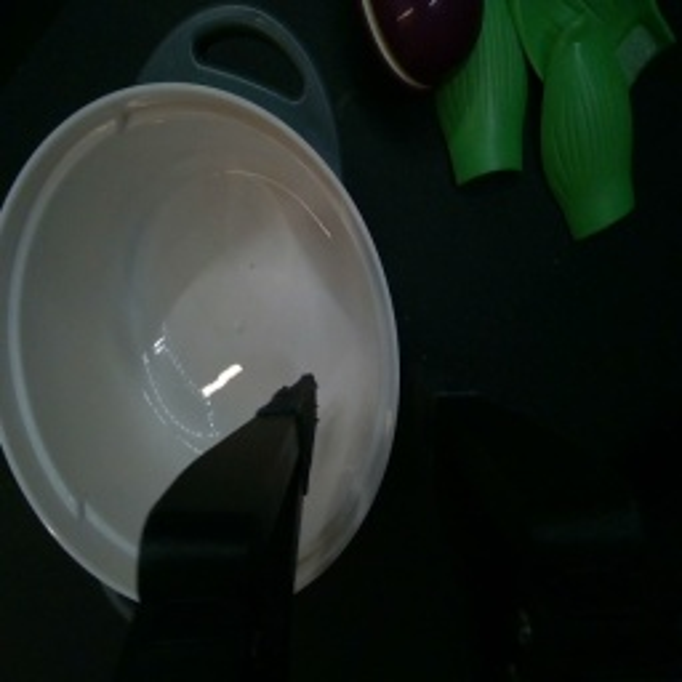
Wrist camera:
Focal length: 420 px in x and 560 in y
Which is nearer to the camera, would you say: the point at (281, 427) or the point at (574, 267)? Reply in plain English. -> Weighing the point at (281, 427) against the point at (574, 267) for camera distance, the nearer is the point at (281, 427).
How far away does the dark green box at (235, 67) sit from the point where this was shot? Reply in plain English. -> I can't answer that: there isn't a dark green box in the photo.
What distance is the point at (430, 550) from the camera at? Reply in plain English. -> In this image, the depth of the point at (430, 550) is roughly 189 mm.
